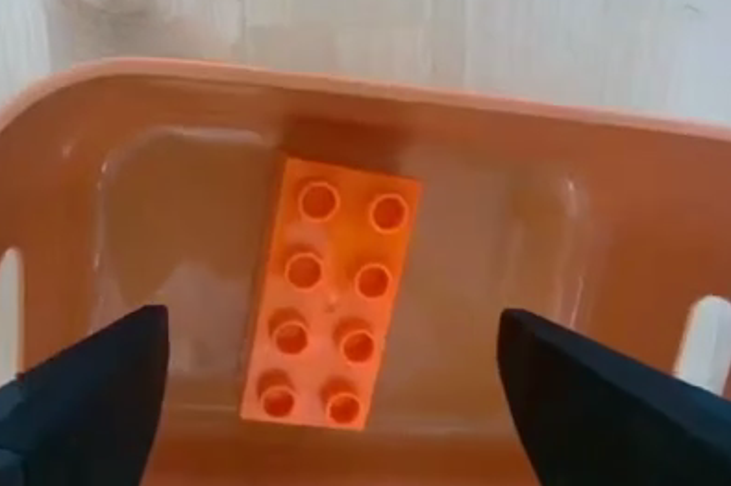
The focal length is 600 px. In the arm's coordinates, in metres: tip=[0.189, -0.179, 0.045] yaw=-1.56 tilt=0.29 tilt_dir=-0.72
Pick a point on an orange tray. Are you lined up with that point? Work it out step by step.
Orange tray: at (602, 215)
Where the gripper would land: (303, 308)
Error right in the picture ≈ 0.089 m
Error up in the picture ≈ 0.017 m
Picture right, in the arm's axes = (cos(yaw), sin(yaw)) = (cos(-1.56), sin(-1.56)) = (0.011, -1.000)
Picture up, in the arm's axes = (-sin(yaw), cos(yaw)) = (1.000, 0.011)
Move = error right × picture right + error up × picture up = 0.089 × (0.011, -1.000) + 0.017 × (1.000, 0.011) = (0.018, -0.089) m
Goal = tip + move = (0.189, -0.179) + (0.018, -0.089) = (0.207, -0.268) m
Length of the move = √(0.018² + (-0.089)²) = 0.091 m
Lined up (within 0.02 m)? 0.091 ≥ 0.02, so no
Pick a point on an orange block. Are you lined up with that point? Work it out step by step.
Orange block: at (343, 206)
Where the gripper would land: (303, 308)
Error right in the picture ≈ 0.008 m
Error up in the picture ≈ 0.023 m
Picture right, in the arm's axes = (cos(yaw), sin(yaw)) = (cos(-1.56), sin(-1.56)) = (0.011, -1.000)
Picture up, in the arm's axes = (-sin(yaw), cos(yaw)) = (1.000, 0.011)
Move = error right × picture right + error up × picture up = 0.008 × (0.011, -1.000) + 0.023 × (1.000, 0.011) = (0.023, -0.008) m
Goal = tip + move = (0.189, -0.179) + (0.023, -0.008) = (0.212, -0.187) m
Length of the move = √(0.023² + (-0.008)²) = 0.024 m
Lined up (within 0.02 m)? 0.024 ≥ 0.02, so no
